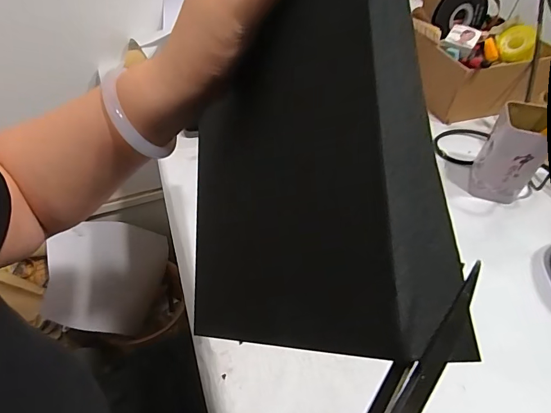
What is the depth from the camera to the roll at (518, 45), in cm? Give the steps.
Opposite edges: (495, 40), (536, 40)
Actual size parallel to the image plane ≈ 6.8 cm
Apparent size = 536 - 495 = 41 px
Focal length ≈ 380 px
Distance = focal length * actual size / apparent size = 380 * 6.8 / 41 = 63.0 cm
